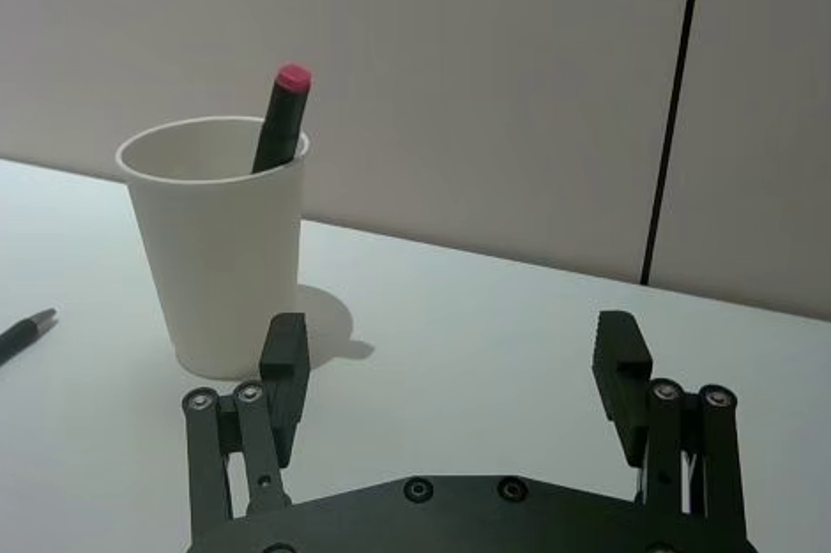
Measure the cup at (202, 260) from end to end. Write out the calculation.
Actual size ≈ 12.8 cm
Edges: (192, 372), (215, 117)
Size in the image = sqrt((215 - 192)^2 + (372 - 117)^2) = 256 px
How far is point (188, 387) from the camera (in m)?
0.34
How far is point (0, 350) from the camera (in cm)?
34.9
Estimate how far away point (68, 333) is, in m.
0.38
